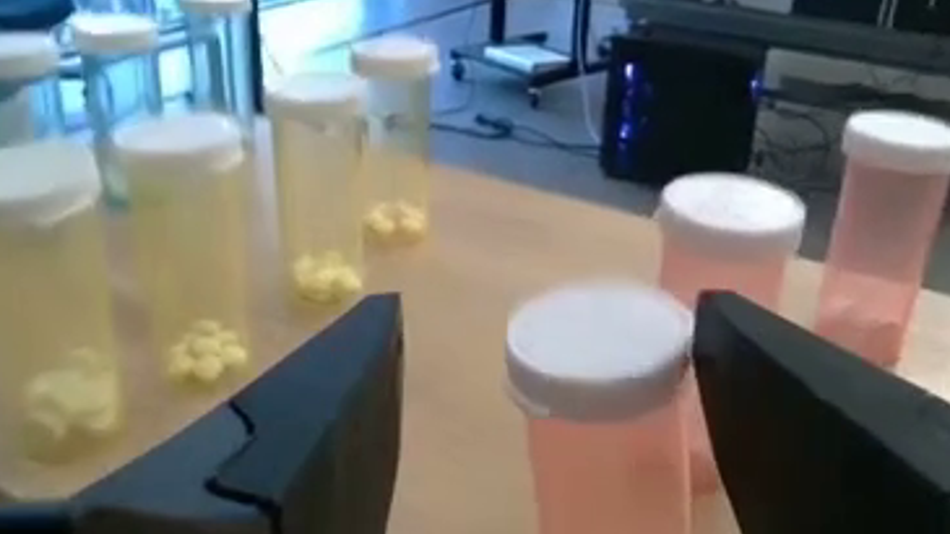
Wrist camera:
Along the direction of approach, how far does the pink bottle at (901, 149) lie ahead of the tips?
Looks like 89 mm.
In a straight line, how far is the pink-red bottle at (730, 220) from the fingertips?
55 mm in a straight line.
teleop check: sideways distance from claw to the pink bottle at (901, 149)?
Roughly 86 mm to the right.
